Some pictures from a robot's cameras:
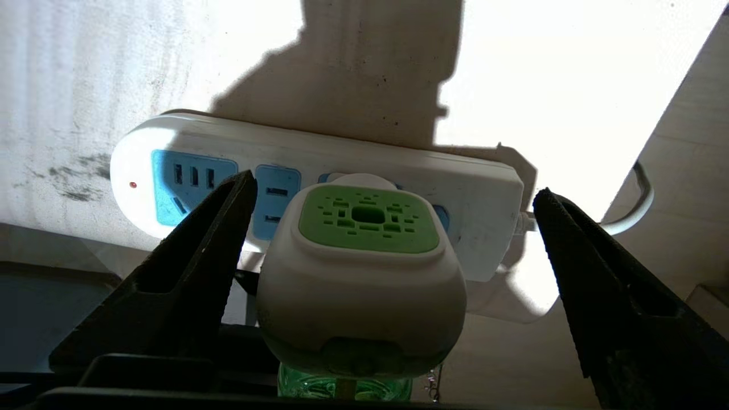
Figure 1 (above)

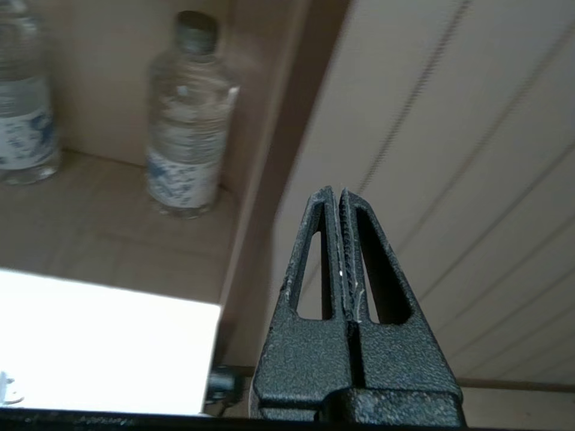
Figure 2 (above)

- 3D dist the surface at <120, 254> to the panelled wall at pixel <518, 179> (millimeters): 495
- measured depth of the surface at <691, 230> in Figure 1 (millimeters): 1082
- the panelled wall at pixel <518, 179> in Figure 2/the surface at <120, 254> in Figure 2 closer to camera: surface at <120, 254> in Figure 2
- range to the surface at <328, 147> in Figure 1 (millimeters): 149
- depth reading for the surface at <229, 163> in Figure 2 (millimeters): 407
